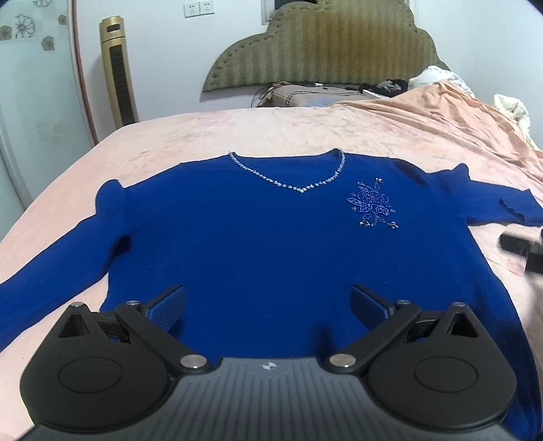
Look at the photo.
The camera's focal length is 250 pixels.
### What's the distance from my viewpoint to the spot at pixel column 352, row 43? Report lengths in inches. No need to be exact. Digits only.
49

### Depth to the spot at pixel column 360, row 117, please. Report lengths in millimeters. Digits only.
636

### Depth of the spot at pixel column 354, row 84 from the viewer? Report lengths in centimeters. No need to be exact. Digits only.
143

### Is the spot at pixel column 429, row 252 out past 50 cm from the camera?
Nope.

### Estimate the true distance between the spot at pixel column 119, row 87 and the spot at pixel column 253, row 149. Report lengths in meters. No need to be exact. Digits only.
1.03

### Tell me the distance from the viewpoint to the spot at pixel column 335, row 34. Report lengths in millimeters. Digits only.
1200

